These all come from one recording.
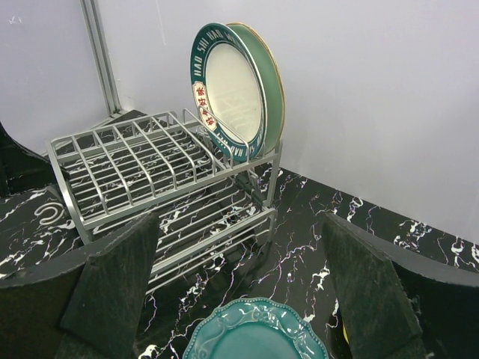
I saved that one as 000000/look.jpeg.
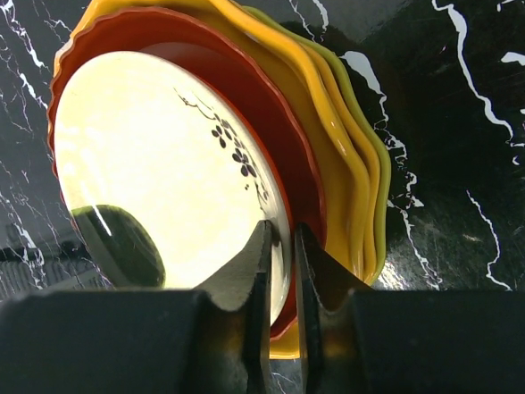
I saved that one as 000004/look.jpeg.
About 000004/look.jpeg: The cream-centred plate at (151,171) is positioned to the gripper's left.
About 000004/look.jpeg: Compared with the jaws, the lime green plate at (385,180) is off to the right.
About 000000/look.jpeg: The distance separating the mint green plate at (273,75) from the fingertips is 26.4 centimetres.
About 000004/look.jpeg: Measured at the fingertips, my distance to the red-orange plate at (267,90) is 5.7 centimetres.
